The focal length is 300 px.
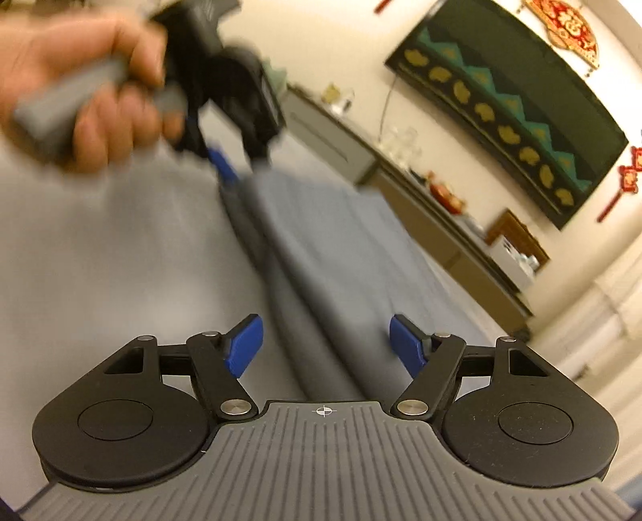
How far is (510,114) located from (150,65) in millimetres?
1715

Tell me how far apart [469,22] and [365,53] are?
2.196 feet

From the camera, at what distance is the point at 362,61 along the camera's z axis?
4.999ft

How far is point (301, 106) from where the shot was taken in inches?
55.87

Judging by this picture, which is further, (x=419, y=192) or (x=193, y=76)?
(x=419, y=192)

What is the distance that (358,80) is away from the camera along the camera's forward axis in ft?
5.158

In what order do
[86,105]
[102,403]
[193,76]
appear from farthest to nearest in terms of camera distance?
[193,76] > [86,105] > [102,403]

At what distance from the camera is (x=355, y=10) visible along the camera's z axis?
141.0 cm

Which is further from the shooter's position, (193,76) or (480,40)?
(480,40)

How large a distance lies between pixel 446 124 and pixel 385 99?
0.382m

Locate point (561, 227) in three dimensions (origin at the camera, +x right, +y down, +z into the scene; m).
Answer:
(1.395, -0.157, 1.351)

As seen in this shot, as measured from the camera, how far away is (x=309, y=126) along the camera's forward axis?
1440 millimetres

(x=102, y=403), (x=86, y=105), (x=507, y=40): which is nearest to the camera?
(x=102, y=403)

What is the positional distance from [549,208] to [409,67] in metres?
1.125

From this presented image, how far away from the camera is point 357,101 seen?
1.622 meters

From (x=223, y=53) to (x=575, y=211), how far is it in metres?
1.902

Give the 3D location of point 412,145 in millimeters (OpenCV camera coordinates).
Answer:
(445, -545, 1399)

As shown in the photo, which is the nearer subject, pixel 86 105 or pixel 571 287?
pixel 86 105

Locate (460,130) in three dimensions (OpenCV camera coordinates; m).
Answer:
(0.774, -0.703, 1.481)

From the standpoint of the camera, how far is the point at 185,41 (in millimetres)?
158

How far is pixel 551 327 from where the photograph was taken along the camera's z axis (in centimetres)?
144.7

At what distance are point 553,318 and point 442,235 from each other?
1112 mm

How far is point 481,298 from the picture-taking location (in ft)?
4.526
